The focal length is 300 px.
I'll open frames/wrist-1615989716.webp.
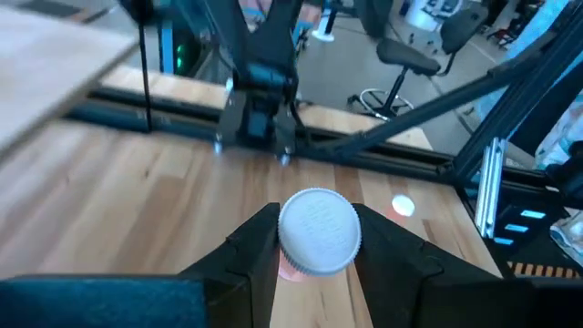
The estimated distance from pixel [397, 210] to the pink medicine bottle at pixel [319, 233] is 39.4 centimetres.
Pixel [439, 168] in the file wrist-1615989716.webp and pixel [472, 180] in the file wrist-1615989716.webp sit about 6.0 centimetres from each other.
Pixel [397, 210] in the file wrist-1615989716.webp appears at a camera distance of 45.0 centimetres.
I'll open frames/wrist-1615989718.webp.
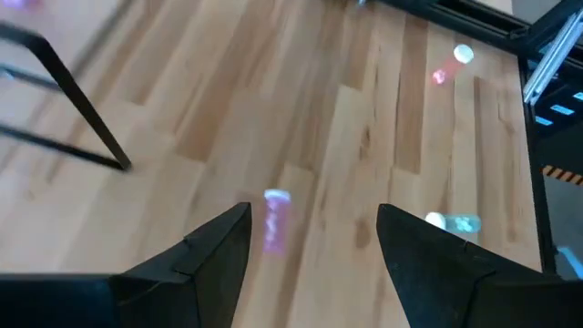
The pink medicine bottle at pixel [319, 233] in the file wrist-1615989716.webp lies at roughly 8.9 centimetres from the camera.
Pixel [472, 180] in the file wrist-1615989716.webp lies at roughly 51.4 centimetres from the camera.
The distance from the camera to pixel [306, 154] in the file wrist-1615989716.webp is 49.1 centimetres.
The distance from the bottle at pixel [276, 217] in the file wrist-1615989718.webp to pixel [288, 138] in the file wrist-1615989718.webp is 10.1 centimetres.
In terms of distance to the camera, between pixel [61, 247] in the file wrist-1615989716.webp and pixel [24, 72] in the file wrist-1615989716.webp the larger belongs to pixel [61, 247] in the file wrist-1615989716.webp.
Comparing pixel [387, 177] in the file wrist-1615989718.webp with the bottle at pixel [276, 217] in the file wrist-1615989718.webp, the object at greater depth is pixel [387, 177] in the file wrist-1615989718.webp.
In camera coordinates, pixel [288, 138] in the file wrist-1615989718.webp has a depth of 36.9 centimetres.
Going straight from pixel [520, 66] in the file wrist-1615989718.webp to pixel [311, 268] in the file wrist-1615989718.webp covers 53.2 centimetres.
